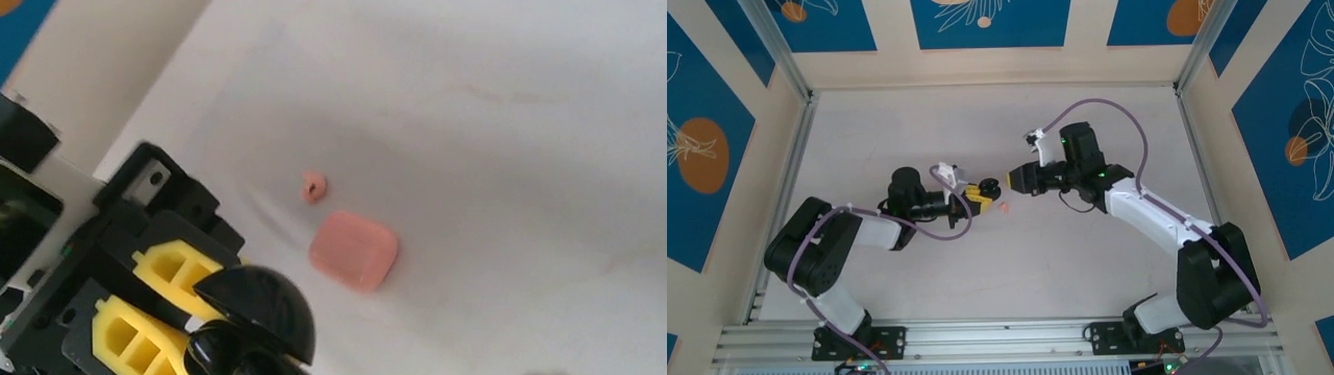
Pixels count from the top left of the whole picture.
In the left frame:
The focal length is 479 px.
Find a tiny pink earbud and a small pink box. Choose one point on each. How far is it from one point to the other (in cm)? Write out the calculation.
Tiny pink earbud: pixel (315, 186), depth ≈ 35.7 cm
Small pink box: pixel (353, 250), depth ≈ 30.1 cm
Gap in the image plane ≈ 5.0 cm
Depth gap = 35.7 − 30.1 = 5.6 cm
Straight-line distance = √(gap in the image plane² + depth gap²) = √(5.0² + 5.6²) = 7.5 cm
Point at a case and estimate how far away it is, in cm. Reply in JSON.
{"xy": [263, 372], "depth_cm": 13.0}
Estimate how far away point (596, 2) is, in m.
0.281
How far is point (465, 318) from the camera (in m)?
0.261
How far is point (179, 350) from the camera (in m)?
0.161
